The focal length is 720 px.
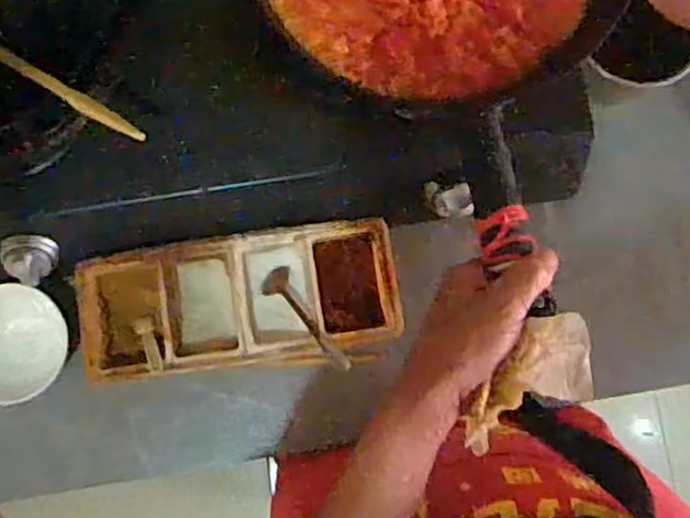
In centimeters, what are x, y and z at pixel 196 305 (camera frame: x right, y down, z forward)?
(-15.4, 4.7, 74.3)

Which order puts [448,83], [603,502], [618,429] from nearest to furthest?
[603,502] < [448,83] < [618,429]

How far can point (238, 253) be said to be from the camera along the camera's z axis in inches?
27.90

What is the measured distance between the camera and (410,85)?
23.45 inches

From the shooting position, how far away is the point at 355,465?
0.441 metres

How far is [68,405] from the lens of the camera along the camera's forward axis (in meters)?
0.748

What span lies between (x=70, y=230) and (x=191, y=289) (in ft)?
0.435

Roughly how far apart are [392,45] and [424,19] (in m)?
0.034

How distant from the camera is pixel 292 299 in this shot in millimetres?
712

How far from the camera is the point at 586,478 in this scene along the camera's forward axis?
518 mm

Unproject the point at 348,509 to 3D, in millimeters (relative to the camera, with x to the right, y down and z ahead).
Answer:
(2, 149, 435)

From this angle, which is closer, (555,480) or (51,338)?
(555,480)

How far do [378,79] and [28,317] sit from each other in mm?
421

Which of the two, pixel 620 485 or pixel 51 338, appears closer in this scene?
pixel 620 485

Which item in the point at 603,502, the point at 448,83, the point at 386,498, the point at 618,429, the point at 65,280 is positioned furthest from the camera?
the point at 618,429

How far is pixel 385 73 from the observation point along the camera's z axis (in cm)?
59.3

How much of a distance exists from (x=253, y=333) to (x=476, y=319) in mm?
302

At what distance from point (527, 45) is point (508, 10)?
0.034 meters

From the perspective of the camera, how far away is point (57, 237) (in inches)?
27.21

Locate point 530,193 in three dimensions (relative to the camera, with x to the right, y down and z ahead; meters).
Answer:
(0.183, -0.065, 0.712)

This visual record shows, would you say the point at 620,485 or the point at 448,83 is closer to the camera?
the point at 620,485

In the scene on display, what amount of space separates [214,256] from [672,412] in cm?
54.8

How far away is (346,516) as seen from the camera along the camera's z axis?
1.423 ft
